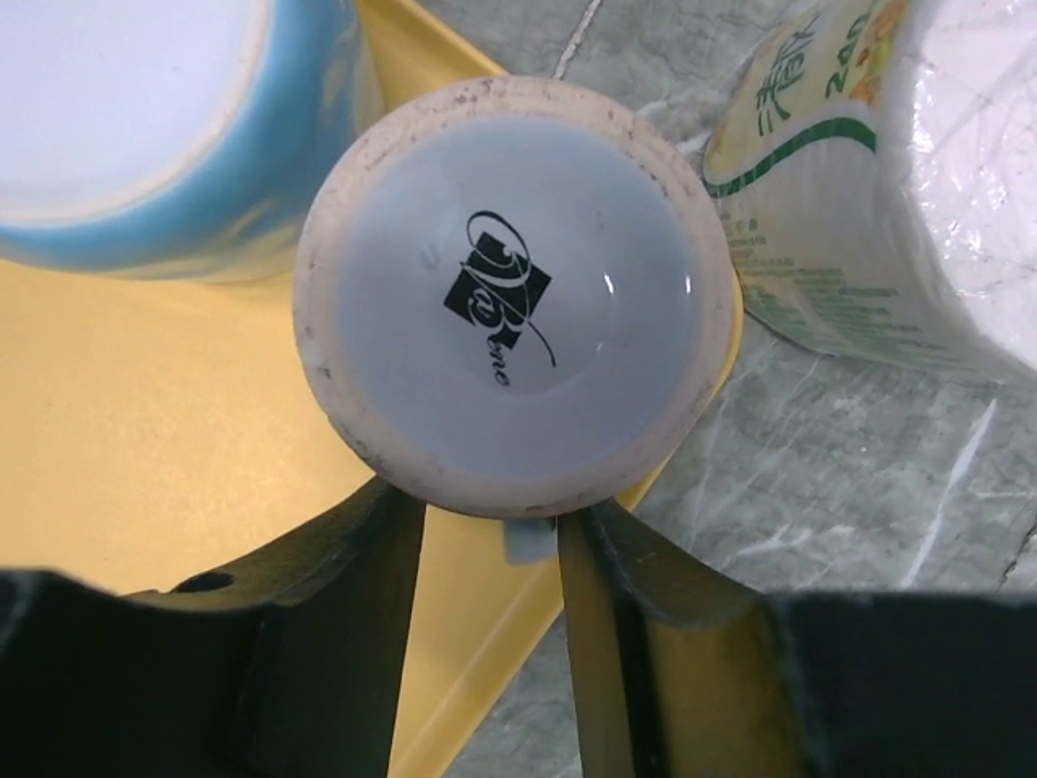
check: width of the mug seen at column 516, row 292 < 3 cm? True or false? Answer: False
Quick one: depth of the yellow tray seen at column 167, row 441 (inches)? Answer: 7.3 in
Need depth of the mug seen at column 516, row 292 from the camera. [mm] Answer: 100 mm
